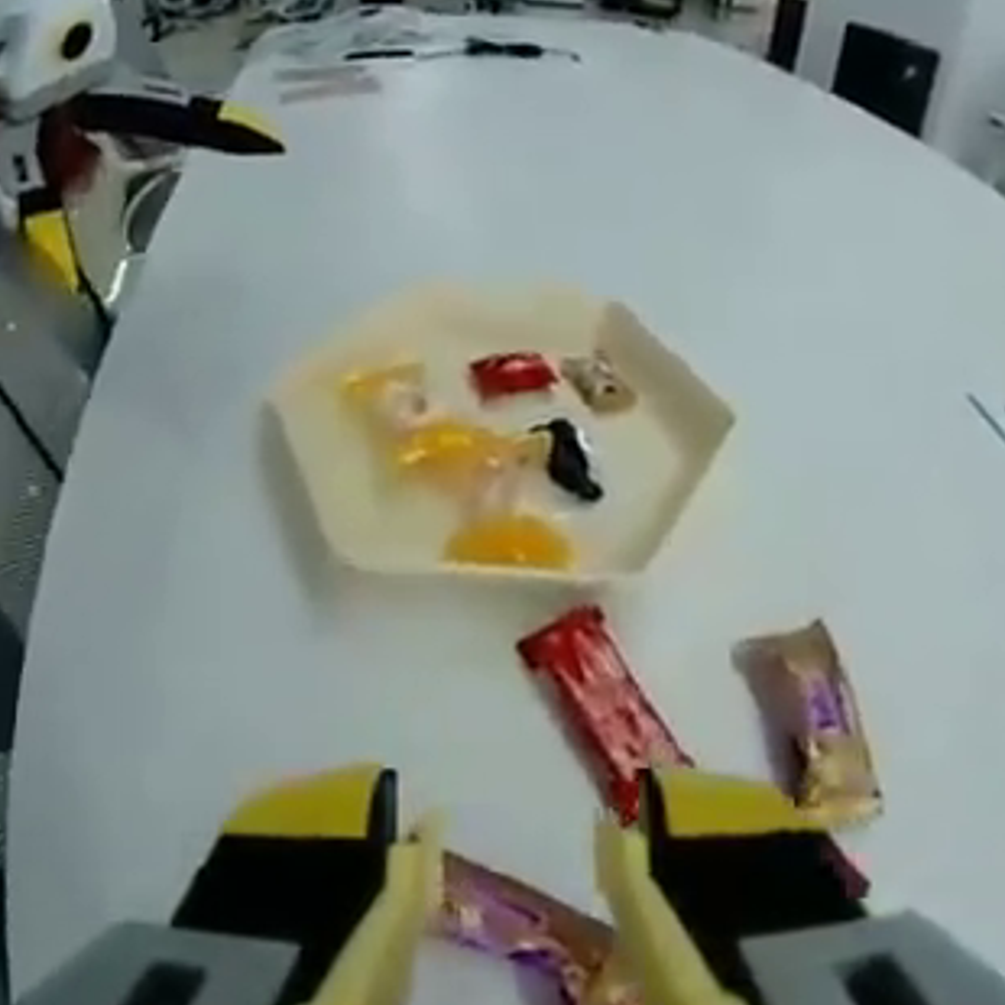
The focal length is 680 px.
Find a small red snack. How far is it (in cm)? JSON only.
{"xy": [517, 374], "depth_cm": 35.0}
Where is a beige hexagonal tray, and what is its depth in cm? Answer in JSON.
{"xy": [387, 523], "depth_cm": 29.2}
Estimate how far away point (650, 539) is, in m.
0.286
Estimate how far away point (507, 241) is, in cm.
49.9
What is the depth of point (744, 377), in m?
0.397
